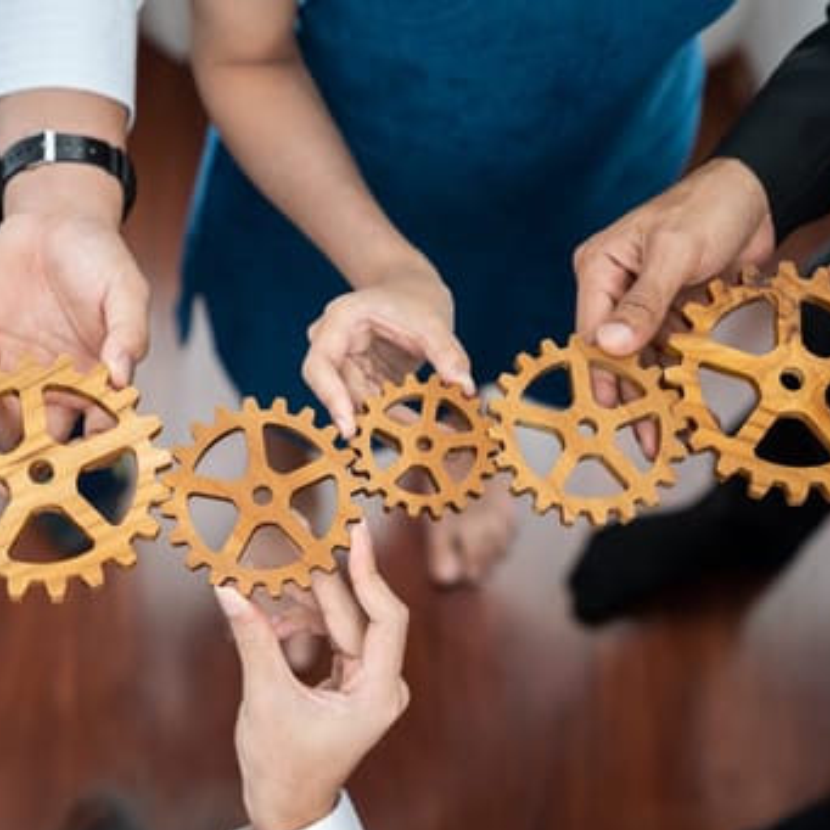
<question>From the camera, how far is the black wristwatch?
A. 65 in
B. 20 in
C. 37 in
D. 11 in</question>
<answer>C</answer>
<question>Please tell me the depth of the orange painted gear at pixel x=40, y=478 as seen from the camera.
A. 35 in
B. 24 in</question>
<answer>A</answer>
